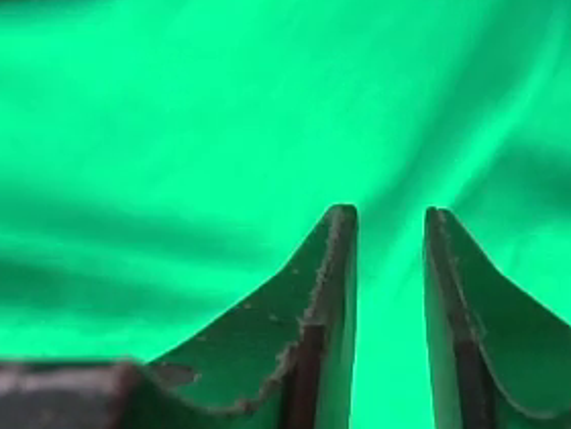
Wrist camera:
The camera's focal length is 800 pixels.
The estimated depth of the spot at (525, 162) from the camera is 0.24m.
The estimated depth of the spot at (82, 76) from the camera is 0.29m.
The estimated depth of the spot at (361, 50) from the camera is 0.24m.
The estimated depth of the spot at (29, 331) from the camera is 0.45m.
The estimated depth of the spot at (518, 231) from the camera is 0.26m.
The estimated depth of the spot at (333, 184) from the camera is 0.28m.
